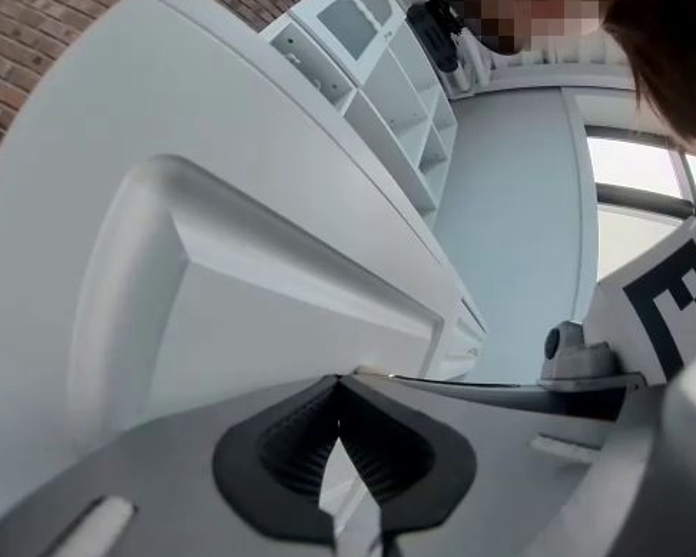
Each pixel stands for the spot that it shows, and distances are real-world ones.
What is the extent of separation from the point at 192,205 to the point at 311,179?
0.057 meters

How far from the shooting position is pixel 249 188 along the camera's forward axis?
8.5 centimetres

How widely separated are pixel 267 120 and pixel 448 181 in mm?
1636

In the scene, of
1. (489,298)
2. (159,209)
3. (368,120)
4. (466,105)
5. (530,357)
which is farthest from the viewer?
(466,105)

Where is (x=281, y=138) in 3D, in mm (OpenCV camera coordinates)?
(-32, -68, 90)

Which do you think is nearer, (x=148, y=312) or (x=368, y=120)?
(x=148, y=312)

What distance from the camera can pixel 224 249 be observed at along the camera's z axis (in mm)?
91

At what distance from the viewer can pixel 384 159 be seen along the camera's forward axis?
821 millimetres

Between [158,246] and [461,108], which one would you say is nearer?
[158,246]

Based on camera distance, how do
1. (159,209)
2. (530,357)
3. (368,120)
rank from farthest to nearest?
(530,357)
(368,120)
(159,209)

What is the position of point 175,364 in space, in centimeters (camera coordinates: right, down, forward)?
(-7.5, 3.8, 7.6)

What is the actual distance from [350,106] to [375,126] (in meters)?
0.113

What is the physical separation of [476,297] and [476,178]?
0.817m

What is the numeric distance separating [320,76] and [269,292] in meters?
0.707

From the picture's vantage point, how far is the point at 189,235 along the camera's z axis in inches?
3.10

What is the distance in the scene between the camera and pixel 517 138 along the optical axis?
3.774ft

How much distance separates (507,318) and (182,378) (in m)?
1.263

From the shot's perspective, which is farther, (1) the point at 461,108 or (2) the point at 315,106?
(1) the point at 461,108

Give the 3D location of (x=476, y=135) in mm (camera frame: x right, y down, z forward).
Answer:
(1000, -1096, 1354)

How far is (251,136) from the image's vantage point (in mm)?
80

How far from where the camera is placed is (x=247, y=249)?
0.096m

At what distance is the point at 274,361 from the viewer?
105 mm

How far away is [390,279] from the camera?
0.145 metres
